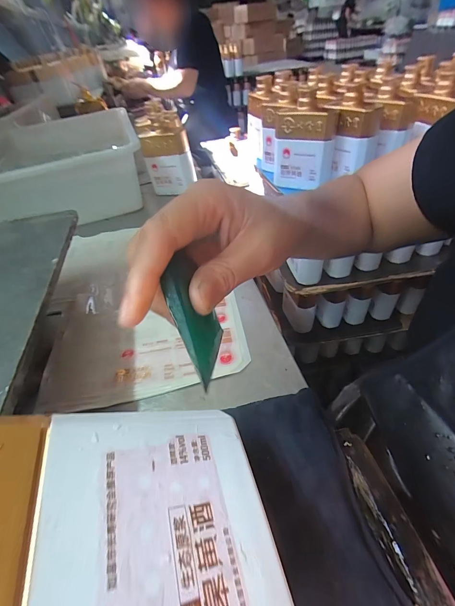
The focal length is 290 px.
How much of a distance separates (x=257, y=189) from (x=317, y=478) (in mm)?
1104

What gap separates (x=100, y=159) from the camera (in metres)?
0.604

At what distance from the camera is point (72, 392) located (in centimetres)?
34.8

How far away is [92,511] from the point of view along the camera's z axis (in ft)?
0.347

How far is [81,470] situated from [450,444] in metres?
0.212

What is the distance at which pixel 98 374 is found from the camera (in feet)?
1.195

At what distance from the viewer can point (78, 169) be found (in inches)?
23.40

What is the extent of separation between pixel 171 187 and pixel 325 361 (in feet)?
2.376

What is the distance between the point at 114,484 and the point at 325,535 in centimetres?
11.7

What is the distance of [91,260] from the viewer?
0.558m

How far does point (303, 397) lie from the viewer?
21.1cm

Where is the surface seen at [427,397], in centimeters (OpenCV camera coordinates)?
(13.9, 6.6, 20.4)

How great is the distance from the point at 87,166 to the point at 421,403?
672mm

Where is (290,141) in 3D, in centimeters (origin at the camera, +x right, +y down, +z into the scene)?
(12.1, -31.4, 56.9)

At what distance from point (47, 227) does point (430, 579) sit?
19.76 inches

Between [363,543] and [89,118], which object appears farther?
[89,118]

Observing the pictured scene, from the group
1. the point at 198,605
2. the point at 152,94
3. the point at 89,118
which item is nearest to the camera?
the point at 198,605

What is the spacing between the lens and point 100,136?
950 mm

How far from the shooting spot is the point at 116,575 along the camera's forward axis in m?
0.097

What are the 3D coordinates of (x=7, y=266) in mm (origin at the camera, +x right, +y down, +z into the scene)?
(-264, -44, 352)

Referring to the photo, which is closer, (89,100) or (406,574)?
(406,574)

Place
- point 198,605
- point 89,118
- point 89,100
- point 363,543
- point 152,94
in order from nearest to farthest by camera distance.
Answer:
point 198,605, point 363,543, point 89,118, point 89,100, point 152,94

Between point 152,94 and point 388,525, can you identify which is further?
point 152,94
